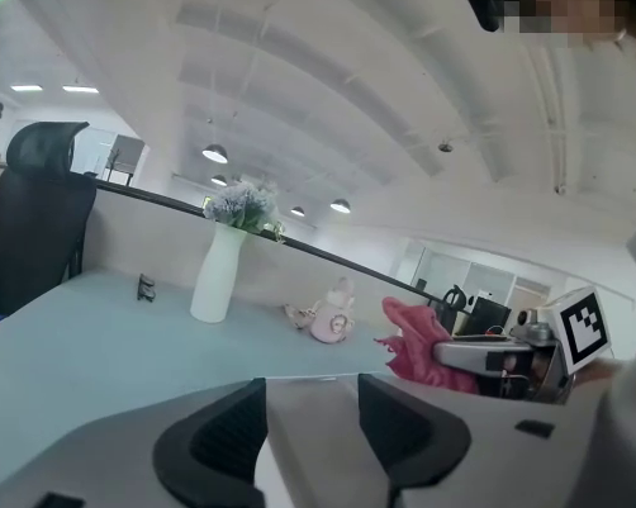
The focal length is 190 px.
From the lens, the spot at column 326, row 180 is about 5.35 m away.
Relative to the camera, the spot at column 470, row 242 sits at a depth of 2.95 m.
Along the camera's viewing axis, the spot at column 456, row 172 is 3.44 m out.
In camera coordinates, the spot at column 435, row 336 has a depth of 0.18 m.
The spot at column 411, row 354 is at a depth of 0.19 m.
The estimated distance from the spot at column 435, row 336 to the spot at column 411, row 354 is 0.03 m.
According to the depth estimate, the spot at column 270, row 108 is 3.40 m from the camera.
